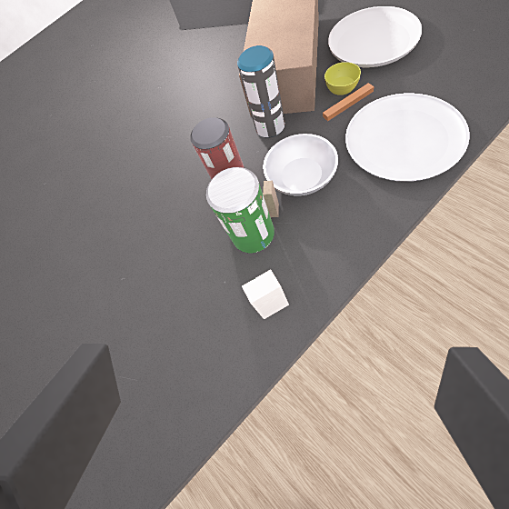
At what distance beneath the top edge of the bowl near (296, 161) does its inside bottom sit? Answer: roughly 2.8cm
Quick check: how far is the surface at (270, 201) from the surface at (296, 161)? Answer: roughly 11.2cm
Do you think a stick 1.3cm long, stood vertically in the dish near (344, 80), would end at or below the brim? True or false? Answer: true
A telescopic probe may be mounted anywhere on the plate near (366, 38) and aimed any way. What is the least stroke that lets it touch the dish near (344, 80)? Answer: roughly 0.6cm
